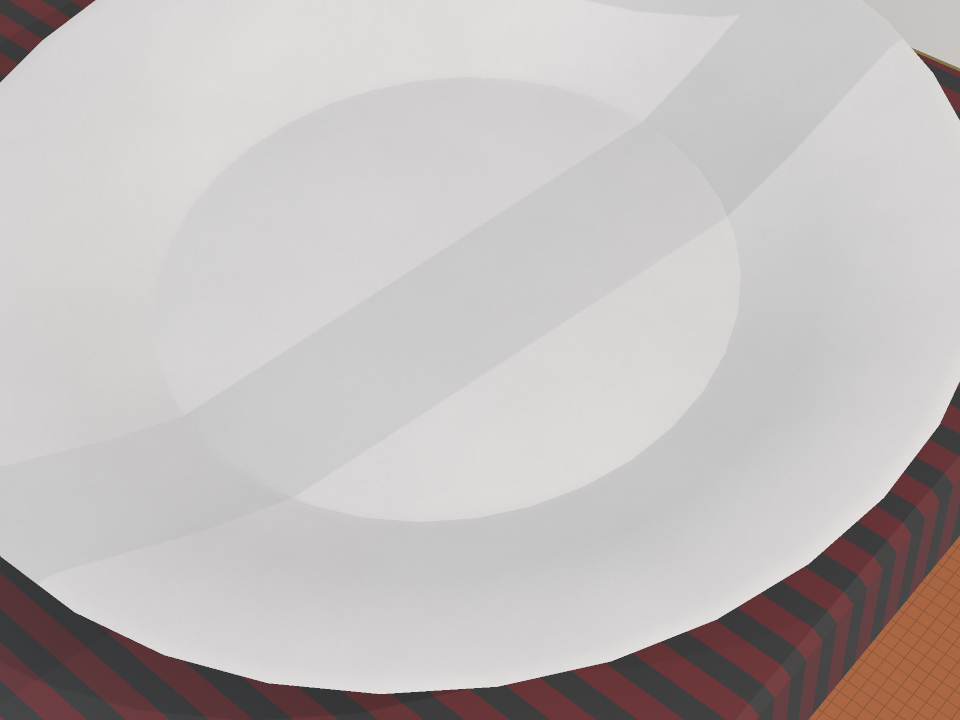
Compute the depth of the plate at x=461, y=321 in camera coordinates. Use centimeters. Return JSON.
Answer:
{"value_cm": 32.3}
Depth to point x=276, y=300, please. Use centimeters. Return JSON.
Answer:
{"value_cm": 33.0}
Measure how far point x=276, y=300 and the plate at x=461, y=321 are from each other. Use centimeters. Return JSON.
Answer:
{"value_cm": 3.7}
